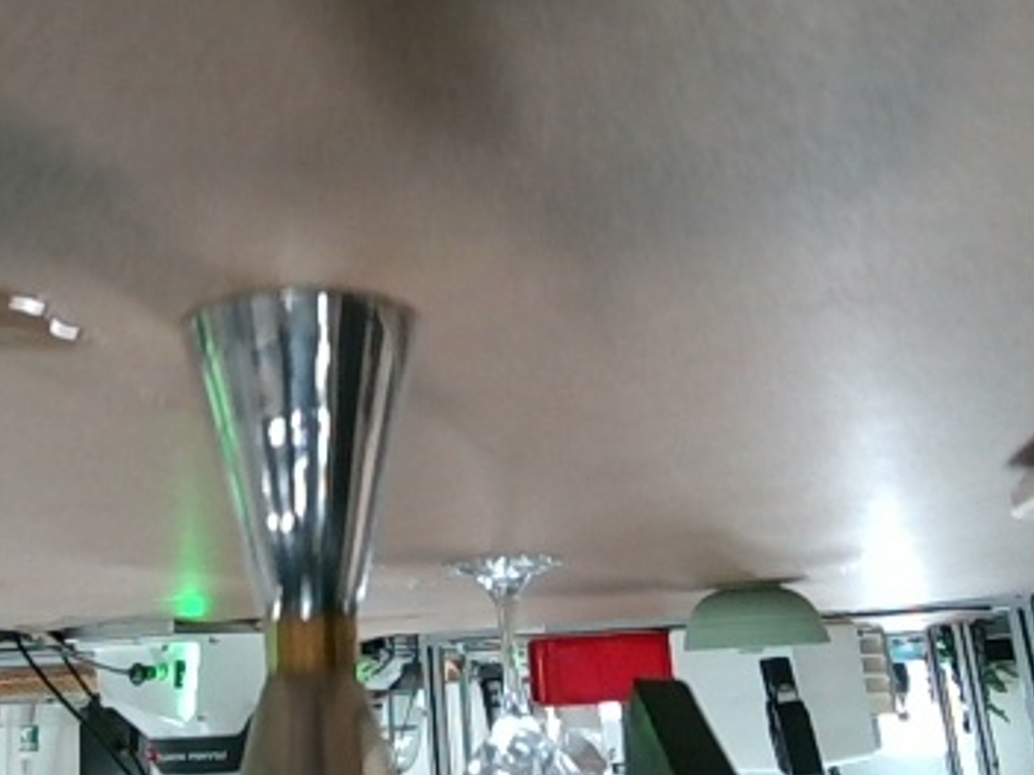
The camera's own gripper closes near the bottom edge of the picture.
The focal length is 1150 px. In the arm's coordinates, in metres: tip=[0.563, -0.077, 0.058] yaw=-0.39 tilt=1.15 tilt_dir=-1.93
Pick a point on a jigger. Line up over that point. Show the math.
Jigger: pixel (299, 570)
Where the gripper would land: (299, 747)
Gap right in the picture ≈ 0.000 m
Gap up in the picture ≈ -0.006 m, ignoring height (the point only appears above the landing spot because of the viewpoint)
Picture right, in the arm's axes = (cos(yaw), sin(yaw)) = (cos(-0.39), sin(-0.39)) = (0.925, -0.380)
Picture up, in the arm's axes = (-sin(yaw), cos(yaw)) = (0.380, 0.925)
Move = gap right × picture right + gap up × picture up = 0.000 × (0.925, -0.380) + (-0.006) × (0.380, 0.925) = (-0.002, -0.006) m
Target = tip + move = (0.563, -0.077) + (-0.002, -0.006) = (0.561, -0.083) m
Length of the move = √((-0.002)² + (-0.006)²) = 0.006 m
Lined up already (within 0.02 m)? 0.006 < 0.02, so yes
